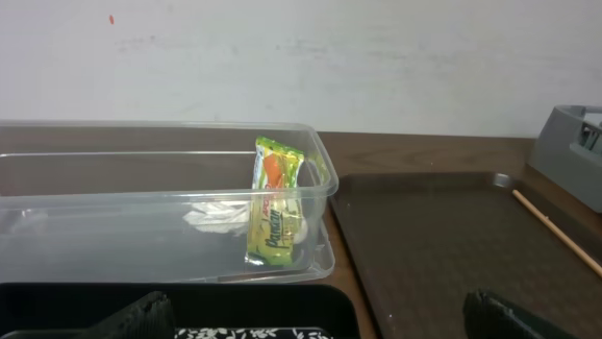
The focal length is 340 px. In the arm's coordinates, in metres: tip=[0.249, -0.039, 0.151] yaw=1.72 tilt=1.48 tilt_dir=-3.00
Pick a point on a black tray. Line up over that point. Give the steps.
Black tray: at (35, 314)
Where the gripper would land: below the image
Gap right in the image ~ -0.187 m
Gap up in the image ~ 0.094 m
Image right, in the arm's axes = (cos(yaw), sin(yaw)) = (cos(1.72), sin(1.72)) = (-0.149, 0.989)
Image up, in the arm's axes = (-sin(yaw), cos(yaw)) = (-0.989, -0.149)
Move = gap right * image right + gap up * image up = -0.187 * (-0.149, 0.989) + 0.094 * (-0.989, -0.149) = (-0.065, -0.199) m
Target = tip + move = (0.249, -0.039) + (-0.065, -0.199) = (0.184, -0.238) m
Length of the move = sqrt((-0.065)**2 + (-0.199)**2) = 0.209 m
Lined up before moving (within 0.02 m)? 0.209 >= 0.02, so no
